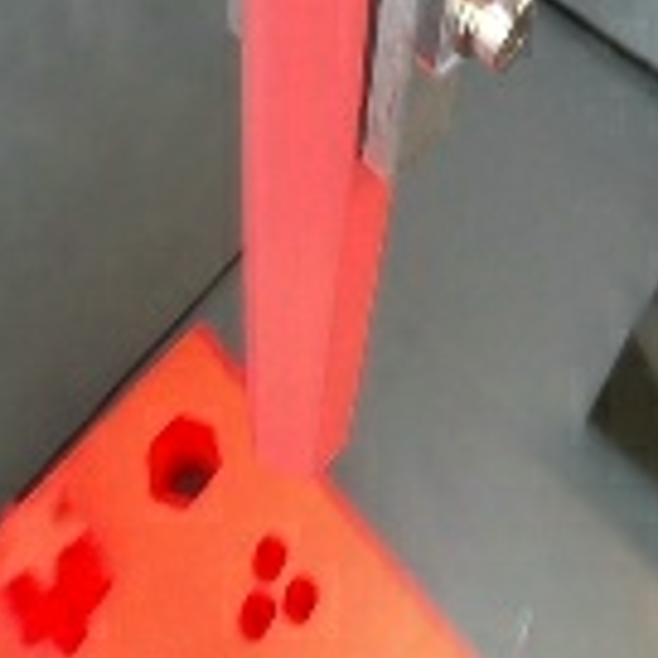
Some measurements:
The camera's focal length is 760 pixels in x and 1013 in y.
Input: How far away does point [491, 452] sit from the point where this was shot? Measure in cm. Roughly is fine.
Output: 45 cm.
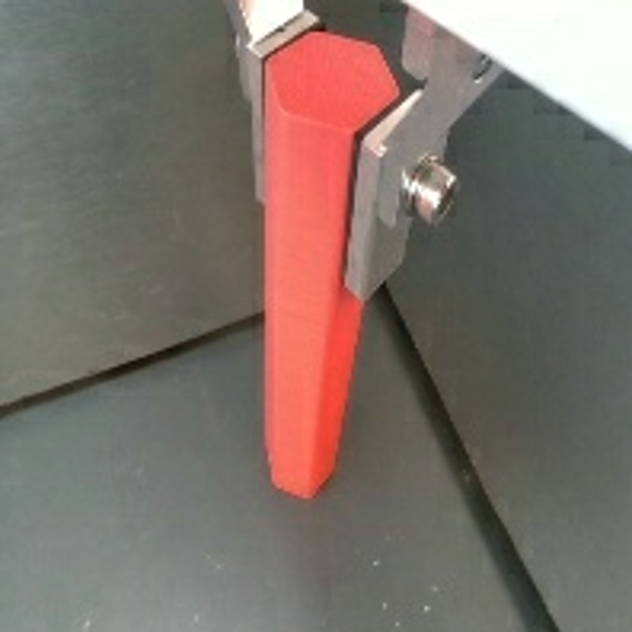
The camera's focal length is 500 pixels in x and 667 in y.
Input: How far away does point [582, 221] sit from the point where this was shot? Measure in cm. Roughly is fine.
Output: 22 cm.
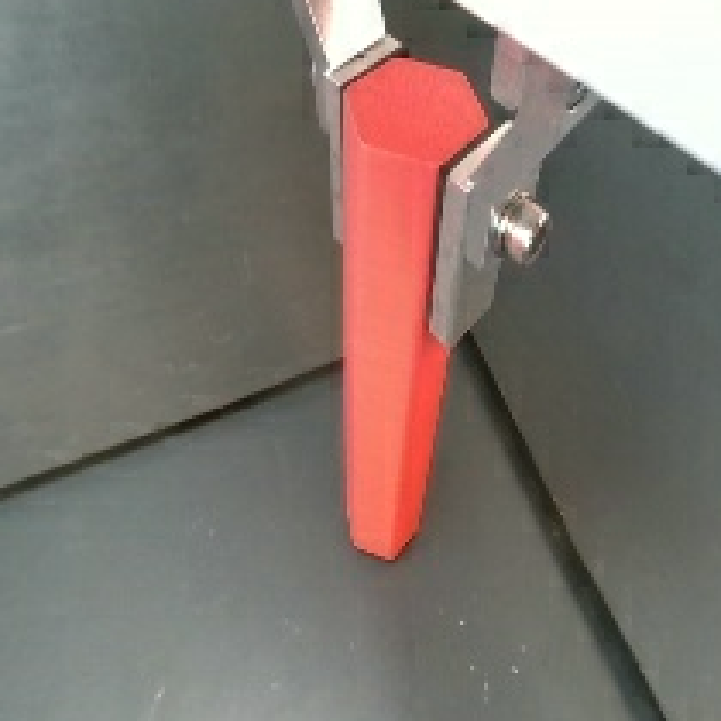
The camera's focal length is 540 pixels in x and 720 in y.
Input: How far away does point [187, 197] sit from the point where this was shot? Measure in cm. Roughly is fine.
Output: 25 cm.
